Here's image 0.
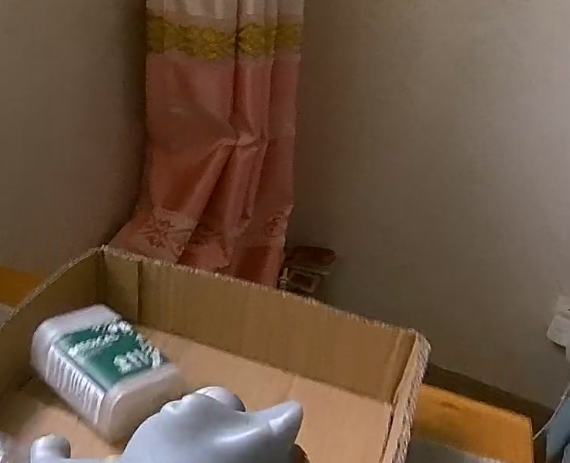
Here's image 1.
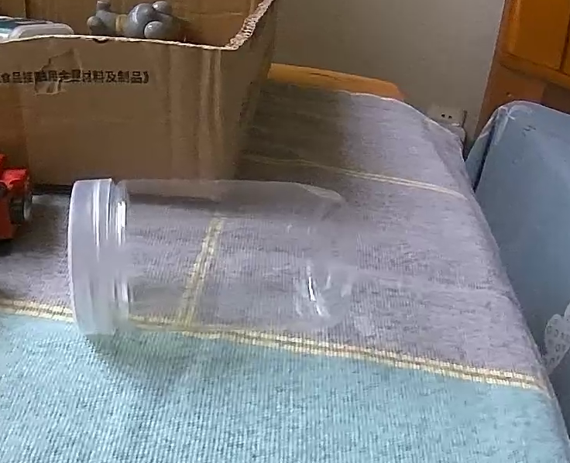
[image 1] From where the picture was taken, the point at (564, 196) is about 731 mm away.
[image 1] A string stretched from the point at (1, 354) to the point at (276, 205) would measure 154 mm.
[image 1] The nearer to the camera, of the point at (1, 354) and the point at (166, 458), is the point at (166, 458).
